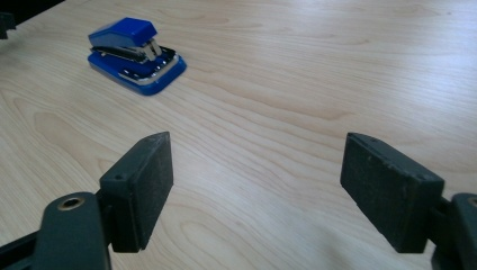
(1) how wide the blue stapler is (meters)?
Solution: 0.085 meters
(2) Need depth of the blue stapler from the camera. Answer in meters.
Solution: 0.245 meters
